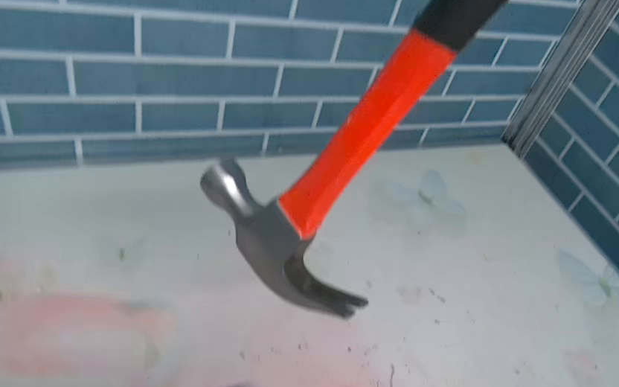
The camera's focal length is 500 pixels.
The surface at (89, 312) is at a depth of 398 mm.
The surface at (496, 53) has a depth from the camera of 714 mm.
The depth of the surface at (71, 39) is 478 mm.
The direct distance between the surface at (106, 382) and the surface at (496, 53) works out to 612 mm.
From the viewpoint of this photo, the surface at (149, 243) is 466 mm away.
